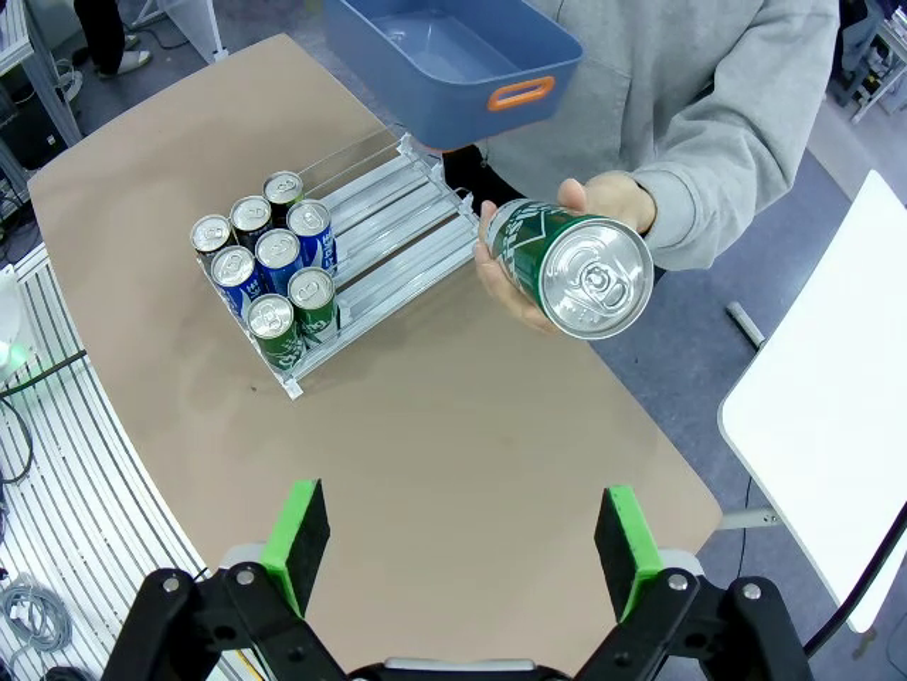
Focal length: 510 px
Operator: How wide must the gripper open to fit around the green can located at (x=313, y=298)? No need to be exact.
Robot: 5 centimeters
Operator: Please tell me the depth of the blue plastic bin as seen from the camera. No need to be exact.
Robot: 55 centimeters
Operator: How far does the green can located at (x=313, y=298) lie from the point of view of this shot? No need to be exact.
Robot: 54 centimeters
